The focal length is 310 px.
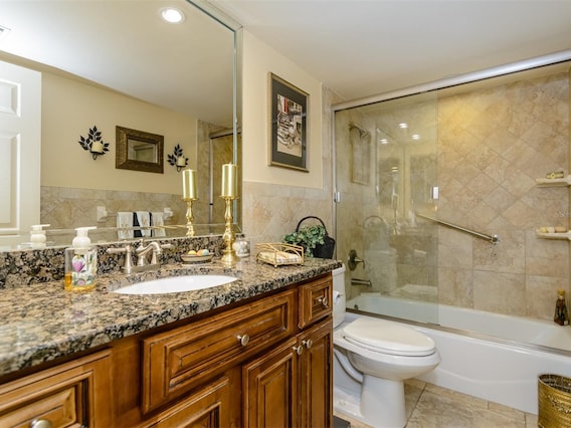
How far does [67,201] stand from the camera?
40.8 inches

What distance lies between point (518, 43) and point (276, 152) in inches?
64.7

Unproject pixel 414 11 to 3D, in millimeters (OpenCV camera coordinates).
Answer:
(673, -1060, 1636)

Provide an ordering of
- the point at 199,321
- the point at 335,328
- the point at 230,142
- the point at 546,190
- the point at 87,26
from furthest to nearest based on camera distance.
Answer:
the point at 546,190 > the point at 335,328 > the point at 230,142 > the point at 87,26 > the point at 199,321

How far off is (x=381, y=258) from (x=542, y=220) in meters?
1.24

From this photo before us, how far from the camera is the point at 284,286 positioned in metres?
1.09

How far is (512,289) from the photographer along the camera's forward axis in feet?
8.42

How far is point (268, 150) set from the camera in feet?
6.23

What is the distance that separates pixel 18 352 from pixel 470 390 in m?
2.41

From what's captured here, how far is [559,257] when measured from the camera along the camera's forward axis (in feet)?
7.88

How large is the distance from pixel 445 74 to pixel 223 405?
2621mm

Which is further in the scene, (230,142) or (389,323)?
(389,323)

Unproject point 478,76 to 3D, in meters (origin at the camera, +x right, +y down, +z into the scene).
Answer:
(1.28, -0.92, 2.11)

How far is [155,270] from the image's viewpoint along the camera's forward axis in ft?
3.69

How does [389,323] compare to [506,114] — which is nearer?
[389,323]

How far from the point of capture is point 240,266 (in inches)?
49.9

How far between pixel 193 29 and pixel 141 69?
1.35ft

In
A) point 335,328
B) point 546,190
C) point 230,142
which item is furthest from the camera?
point 546,190

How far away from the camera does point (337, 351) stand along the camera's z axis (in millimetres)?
1985

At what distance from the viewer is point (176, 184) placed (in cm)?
139

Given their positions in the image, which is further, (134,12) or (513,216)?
(513,216)

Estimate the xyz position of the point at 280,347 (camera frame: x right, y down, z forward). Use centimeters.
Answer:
(-2, 46, 105)

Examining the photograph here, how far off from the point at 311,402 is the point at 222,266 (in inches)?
25.2
